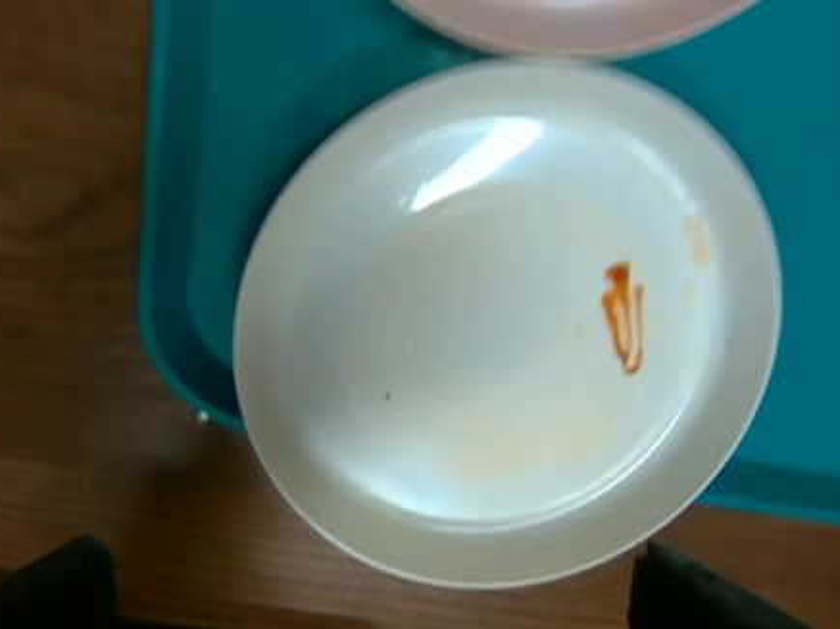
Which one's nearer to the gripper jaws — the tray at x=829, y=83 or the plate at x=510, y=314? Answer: The plate
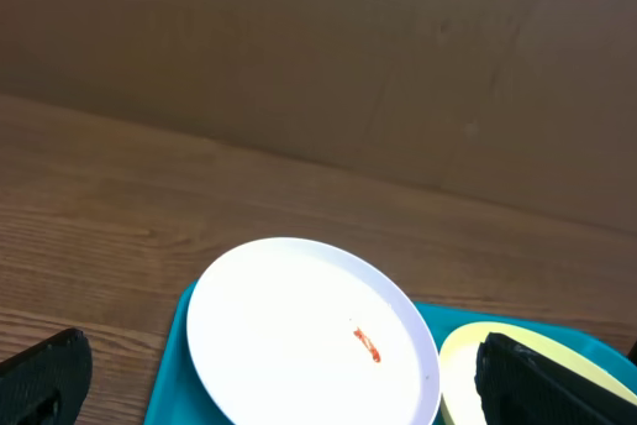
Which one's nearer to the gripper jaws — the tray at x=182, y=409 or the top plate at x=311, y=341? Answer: The tray
